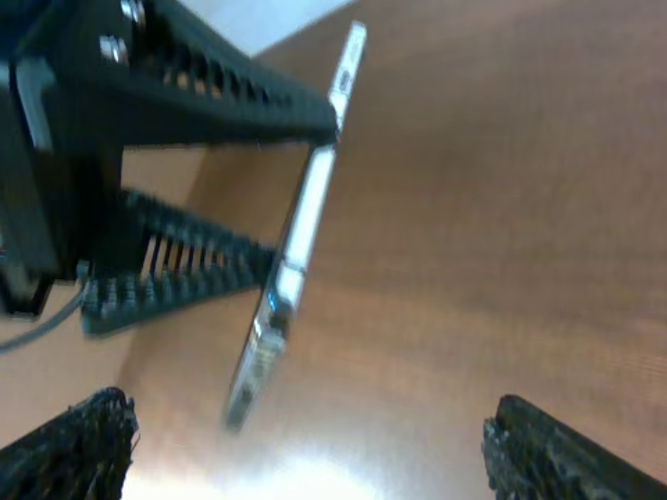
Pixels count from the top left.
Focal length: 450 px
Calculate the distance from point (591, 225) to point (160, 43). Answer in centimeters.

28.3

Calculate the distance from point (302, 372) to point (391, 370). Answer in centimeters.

11.0

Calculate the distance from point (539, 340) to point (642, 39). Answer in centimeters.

22.5

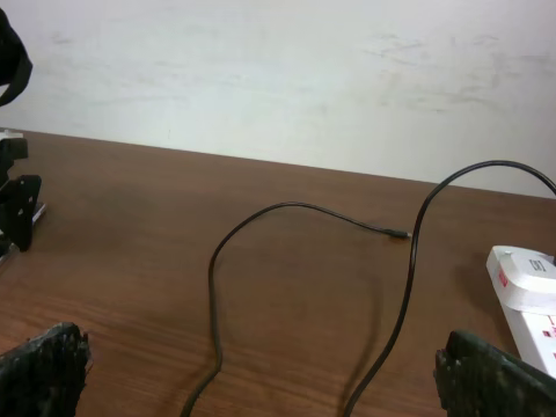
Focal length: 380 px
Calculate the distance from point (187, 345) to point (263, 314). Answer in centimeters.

7.2

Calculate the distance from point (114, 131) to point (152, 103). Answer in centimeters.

10.4

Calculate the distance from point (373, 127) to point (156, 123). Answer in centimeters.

37.3

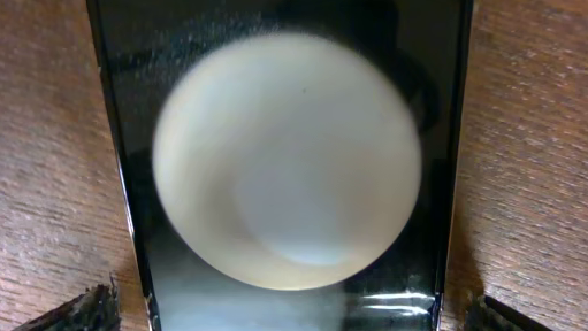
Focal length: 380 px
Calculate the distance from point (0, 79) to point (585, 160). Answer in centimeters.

12.6

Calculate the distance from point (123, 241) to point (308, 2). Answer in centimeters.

6.9

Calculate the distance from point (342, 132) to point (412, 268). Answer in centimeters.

3.6

